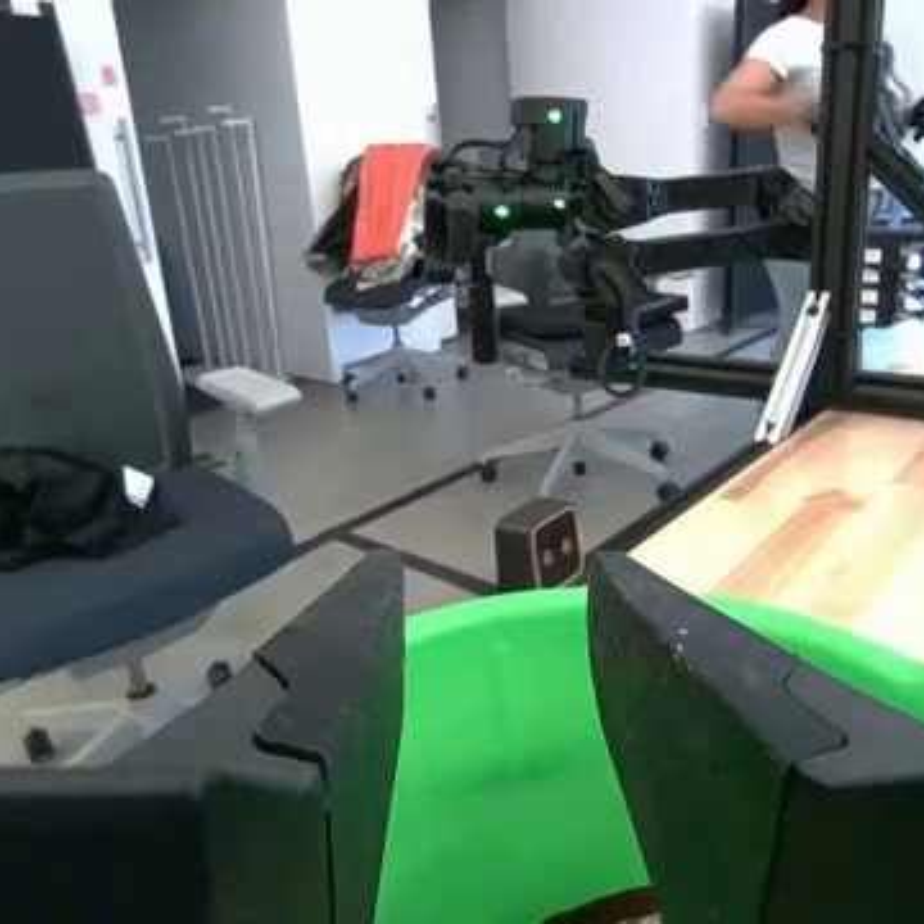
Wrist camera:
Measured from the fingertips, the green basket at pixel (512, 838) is 5.6 inches away.
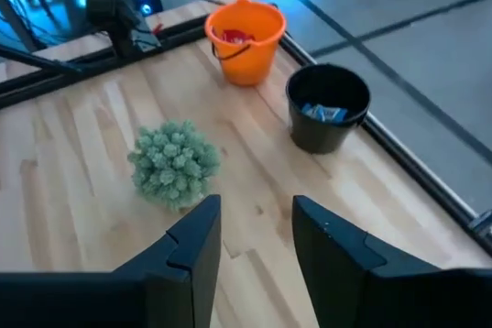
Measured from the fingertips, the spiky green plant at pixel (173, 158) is 13.4 inches away.
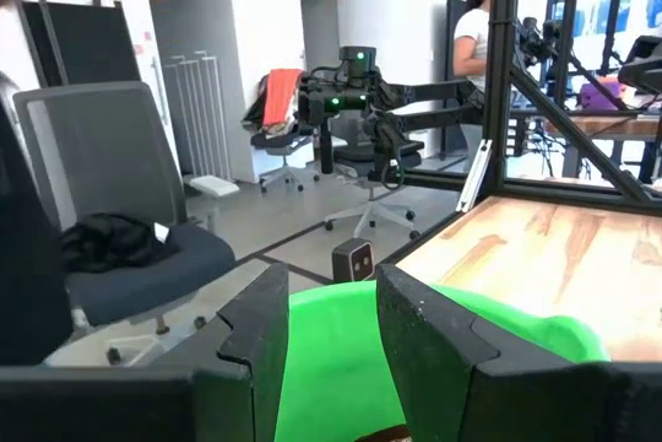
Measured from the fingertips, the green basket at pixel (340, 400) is 5.6 inches away.
